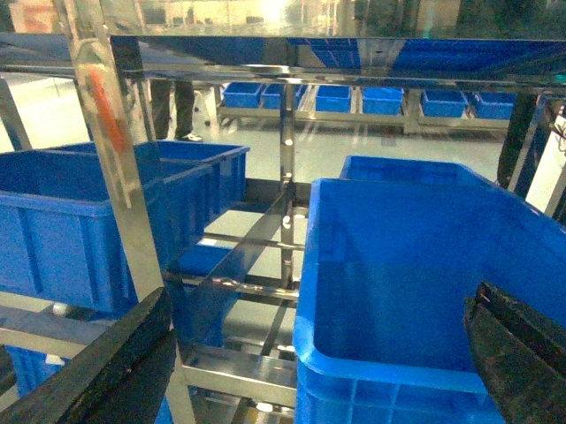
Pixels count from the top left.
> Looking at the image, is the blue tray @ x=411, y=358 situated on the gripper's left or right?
Right
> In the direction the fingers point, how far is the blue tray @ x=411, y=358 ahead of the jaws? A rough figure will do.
Approx. 23 centimeters
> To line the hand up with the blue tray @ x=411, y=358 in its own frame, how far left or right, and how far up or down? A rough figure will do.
Right 15 centimeters, down 32 centimeters
